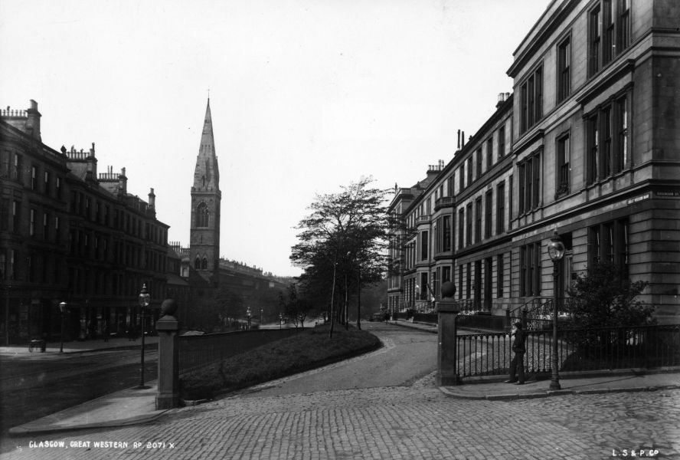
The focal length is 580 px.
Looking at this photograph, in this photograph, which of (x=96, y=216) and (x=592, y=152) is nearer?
(x=592, y=152)

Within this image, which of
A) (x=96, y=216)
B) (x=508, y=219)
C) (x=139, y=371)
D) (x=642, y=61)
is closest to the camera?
(x=642, y=61)

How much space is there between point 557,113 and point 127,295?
54.7 m

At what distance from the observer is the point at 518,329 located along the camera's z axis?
13.3 m

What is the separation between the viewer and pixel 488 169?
135 feet

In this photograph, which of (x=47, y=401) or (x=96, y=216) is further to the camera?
(x=96, y=216)

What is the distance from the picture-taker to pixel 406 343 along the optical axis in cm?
2567

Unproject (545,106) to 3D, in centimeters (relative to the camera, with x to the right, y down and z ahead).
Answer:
(1005, -605, 2825)

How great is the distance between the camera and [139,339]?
182ft

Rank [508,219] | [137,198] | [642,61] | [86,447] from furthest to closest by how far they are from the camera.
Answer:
[137,198] → [508,219] → [642,61] → [86,447]

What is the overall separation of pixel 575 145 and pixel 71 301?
43.9 meters

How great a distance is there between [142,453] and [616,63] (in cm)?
1962

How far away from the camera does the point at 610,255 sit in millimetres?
20984

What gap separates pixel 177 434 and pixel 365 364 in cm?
961

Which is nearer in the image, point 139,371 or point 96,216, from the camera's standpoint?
point 139,371

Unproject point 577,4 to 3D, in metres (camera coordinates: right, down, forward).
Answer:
(9.94, -9.46, 24.23)

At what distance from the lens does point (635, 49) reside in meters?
19.2

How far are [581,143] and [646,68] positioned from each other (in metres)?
5.45

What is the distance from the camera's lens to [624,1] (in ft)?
66.7

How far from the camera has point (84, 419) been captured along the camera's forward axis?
482 inches

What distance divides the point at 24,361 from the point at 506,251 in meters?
27.5

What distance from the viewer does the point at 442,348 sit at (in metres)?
13.8

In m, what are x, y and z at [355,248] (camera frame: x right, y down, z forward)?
(1.02, 1.17, 37.44)
